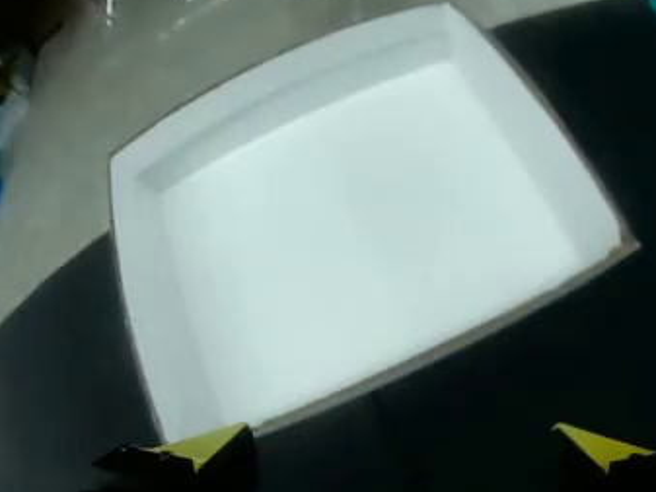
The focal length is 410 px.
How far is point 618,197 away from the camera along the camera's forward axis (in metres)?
0.34

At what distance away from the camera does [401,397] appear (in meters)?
0.33

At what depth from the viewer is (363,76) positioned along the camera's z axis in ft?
1.38

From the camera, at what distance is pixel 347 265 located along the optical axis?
38.2 cm

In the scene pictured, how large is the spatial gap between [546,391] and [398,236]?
0.20 meters

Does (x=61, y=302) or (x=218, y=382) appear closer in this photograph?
(x=218, y=382)

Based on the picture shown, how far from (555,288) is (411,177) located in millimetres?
189

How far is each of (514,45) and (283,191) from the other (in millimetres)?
325

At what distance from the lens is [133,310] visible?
31.3 centimetres

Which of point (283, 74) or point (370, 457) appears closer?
point (370, 457)

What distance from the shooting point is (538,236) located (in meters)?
0.35

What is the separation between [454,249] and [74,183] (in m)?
1.04

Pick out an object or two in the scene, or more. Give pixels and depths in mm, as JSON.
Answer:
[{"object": "white shoebox", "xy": [366, 218], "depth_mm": 391}]

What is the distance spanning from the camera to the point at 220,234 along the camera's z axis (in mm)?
426

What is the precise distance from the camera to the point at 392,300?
0.36 meters

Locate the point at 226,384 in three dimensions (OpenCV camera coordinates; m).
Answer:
(-0.102, 0.130, 0.375)

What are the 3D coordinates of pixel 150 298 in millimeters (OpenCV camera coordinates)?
(-164, 45, 352)

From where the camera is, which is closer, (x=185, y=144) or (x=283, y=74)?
(x=283, y=74)
